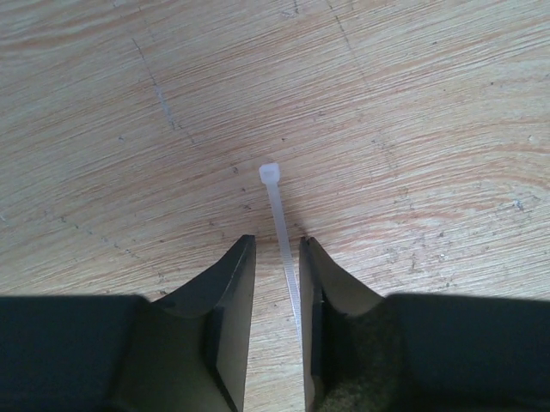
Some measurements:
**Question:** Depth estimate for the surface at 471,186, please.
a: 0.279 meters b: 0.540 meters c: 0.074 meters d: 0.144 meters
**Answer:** d

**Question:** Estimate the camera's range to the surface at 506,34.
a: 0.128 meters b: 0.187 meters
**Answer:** a

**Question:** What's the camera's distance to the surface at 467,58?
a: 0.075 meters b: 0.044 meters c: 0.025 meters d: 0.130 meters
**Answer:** d

